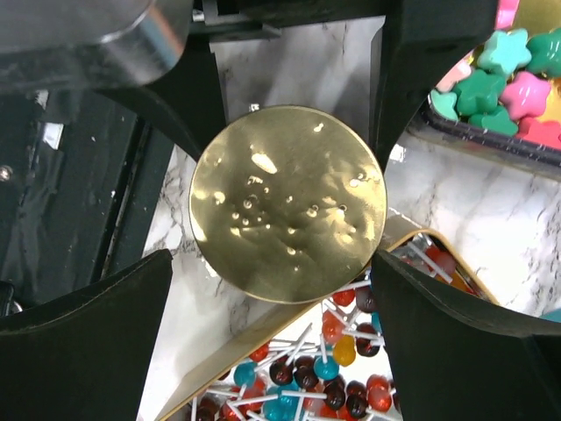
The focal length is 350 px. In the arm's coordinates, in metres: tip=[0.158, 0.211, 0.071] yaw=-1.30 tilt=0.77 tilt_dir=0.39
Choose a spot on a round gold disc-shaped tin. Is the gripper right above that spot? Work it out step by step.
Round gold disc-shaped tin: at (287, 195)
Where the gripper would land: (268, 257)
Offset right in the image ≈ 0.008 m
Offset up in the image ≈ 0.027 m
Image right, in the arm's axes = (cos(yaw), sin(yaw)) = (cos(-1.30), sin(-1.30)) = (0.267, -0.964)
Image up, in the arm's axes = (-sin(yaw), cos(yaw)) = (0.964, 0.267)
Move = offset right × image right + offset up × image up = 0.008 × (0.267, -0.964) + 0.027 × (0.964, 0.267) = (0.028, -0.001) m
New position = tip + move = (0.158, 0.211) + (0.028, -0.001) = (0.186, 0.210) m
Distance to move = √(0.028² + (-0.001)²) = 0.028 m
Lined up (within 0.02 m)? 0.028 ≥ 0.02, so no
